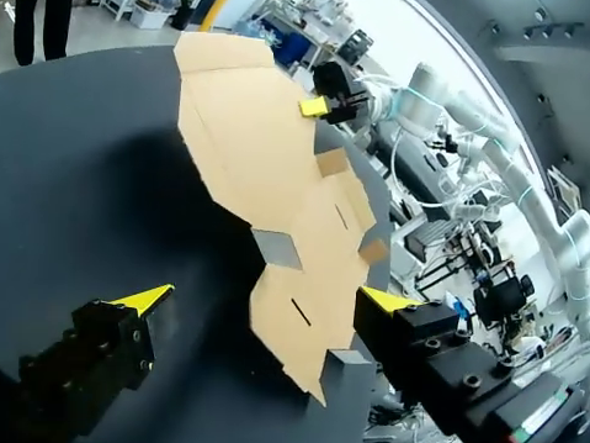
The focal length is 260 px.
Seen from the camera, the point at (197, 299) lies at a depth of 22.2 centimeters.
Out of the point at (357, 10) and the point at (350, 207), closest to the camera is the point at (350, 207).
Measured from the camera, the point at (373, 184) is 71.2 centimeters away.
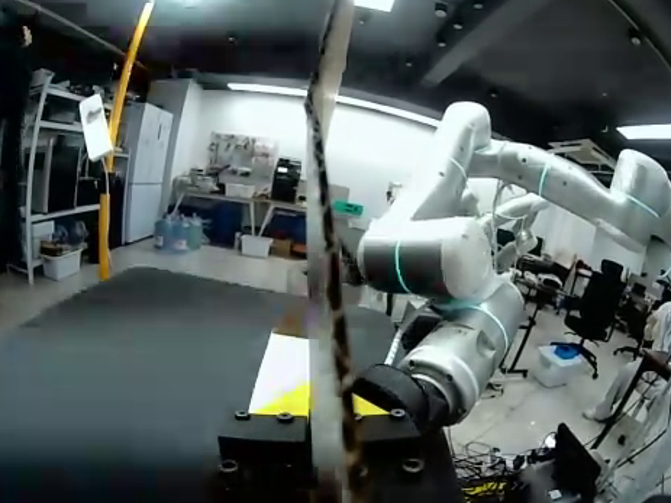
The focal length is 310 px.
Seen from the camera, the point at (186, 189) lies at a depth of 424.1 centimeters.
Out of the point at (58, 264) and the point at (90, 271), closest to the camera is the point at (58, 264).
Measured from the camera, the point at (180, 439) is 23.7 centimeters away.
